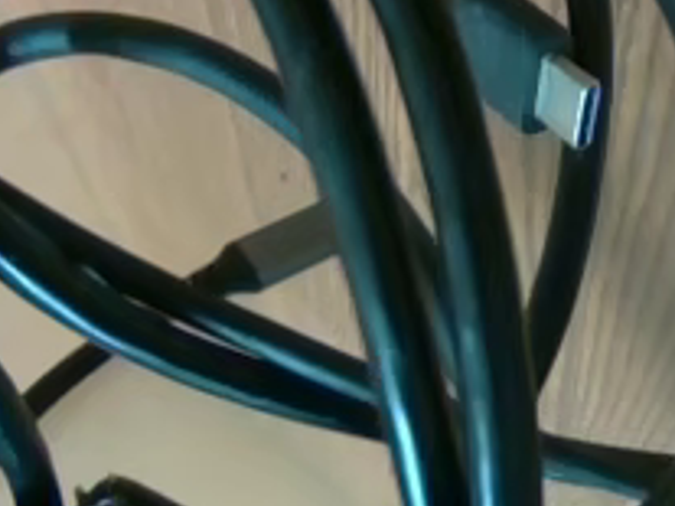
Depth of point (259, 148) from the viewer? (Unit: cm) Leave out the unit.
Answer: 42.6
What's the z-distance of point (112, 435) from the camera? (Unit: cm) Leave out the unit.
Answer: 93.0
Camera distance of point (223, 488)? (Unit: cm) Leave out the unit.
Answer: 92.7
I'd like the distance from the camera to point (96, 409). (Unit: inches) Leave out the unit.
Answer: 36.8
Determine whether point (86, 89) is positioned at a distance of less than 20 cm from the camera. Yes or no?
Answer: no
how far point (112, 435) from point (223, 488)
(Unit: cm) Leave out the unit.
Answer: 10.2
